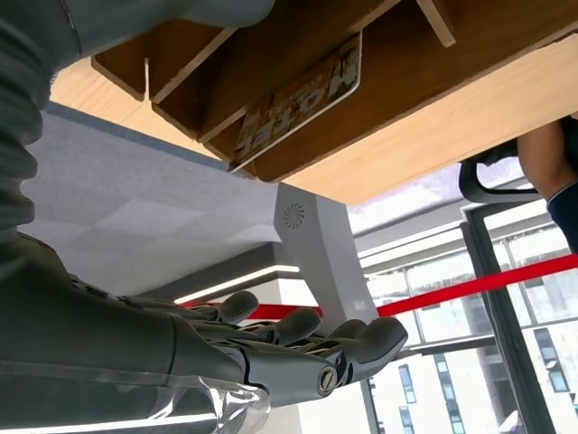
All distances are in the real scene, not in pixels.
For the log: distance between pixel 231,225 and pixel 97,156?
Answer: 4.5ft
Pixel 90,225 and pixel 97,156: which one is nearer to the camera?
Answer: pixel 97,156
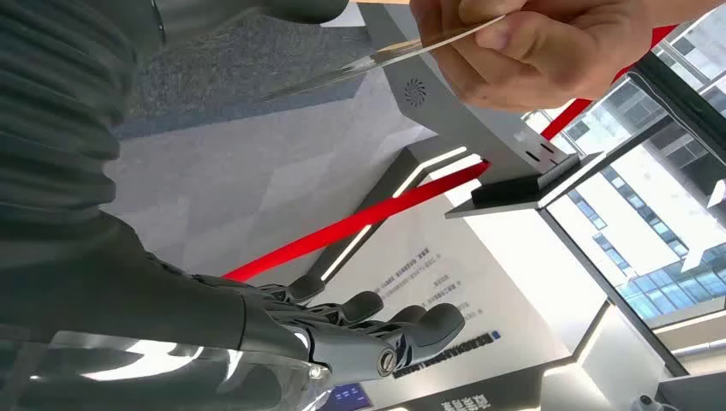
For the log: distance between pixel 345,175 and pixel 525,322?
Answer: 7.0ft
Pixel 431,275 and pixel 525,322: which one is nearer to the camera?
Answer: pixel 525,322
